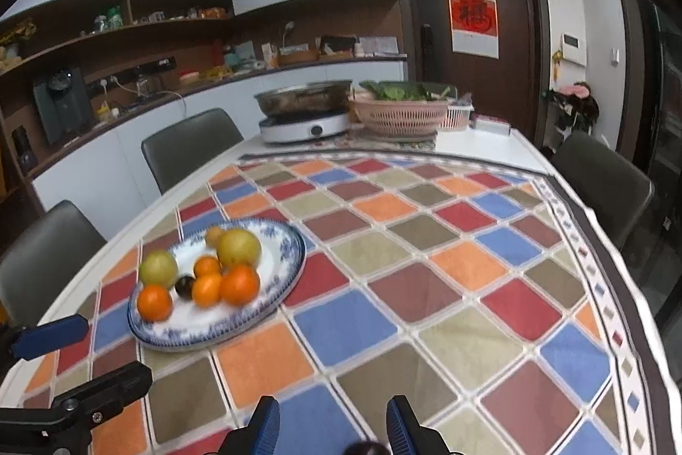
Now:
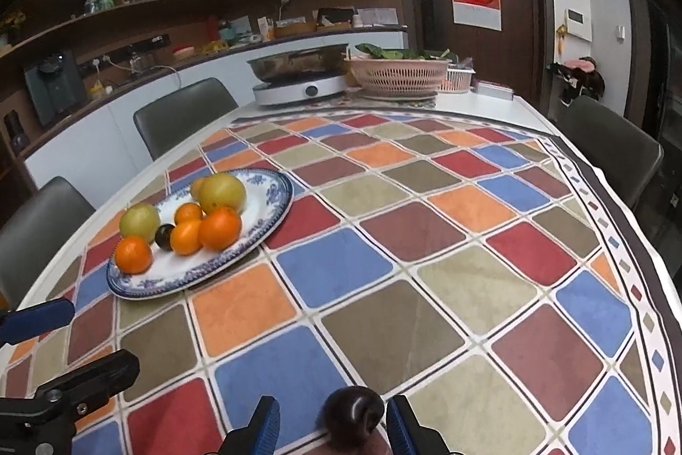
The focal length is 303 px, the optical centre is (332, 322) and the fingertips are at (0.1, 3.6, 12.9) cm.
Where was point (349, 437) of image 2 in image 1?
out of view
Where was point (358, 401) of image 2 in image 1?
[370, 453]
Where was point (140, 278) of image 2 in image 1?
[163, 327]
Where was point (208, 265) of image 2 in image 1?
[231, 322]
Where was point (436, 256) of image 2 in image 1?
[435, 318]
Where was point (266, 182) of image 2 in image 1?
[279, 235]
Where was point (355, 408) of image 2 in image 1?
out of view
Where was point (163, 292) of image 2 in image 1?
[188, 345]
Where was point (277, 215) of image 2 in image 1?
[292, 274]
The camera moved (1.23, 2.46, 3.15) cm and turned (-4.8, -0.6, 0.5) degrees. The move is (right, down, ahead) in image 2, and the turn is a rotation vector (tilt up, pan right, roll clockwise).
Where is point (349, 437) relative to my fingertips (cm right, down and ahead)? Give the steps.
Match in image 1: out of view, so can't triangulate
Depth ≈ 13.3 cm
Right of the camera ≈ 0.8 cm
Down from the camera ≈ 5.3 cm
Offset = (right, down, depth) − fingertips = (0.8, 5.3, 13.3) − (0.1, 3.6, 12.9) = (0.7, 1.7, 0.4) cm
Between the fingers? maybe
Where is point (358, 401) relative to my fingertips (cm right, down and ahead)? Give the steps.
Match in image 1: (370, 453)
Lens distortion: too large to triangulate
Depth ≈ 13.3 cm
Right of the camera = (x − centre x) × depth ÷ focal length = (358 − 332) × 13.3 ÷ 303 = 1.1 cm
Down from the camera = (y − centre y) × depth ÷ focal length = (401 − 322) × 13.3 ÷ 303 = 3.5 cm
Offset = (right, down, depth) − fingertips = (1.1, 3.5, 13.3) − (0.1, 3.6, 12.9) = (1.0, -0.1, 0.4) cm
Between the fingers? yes
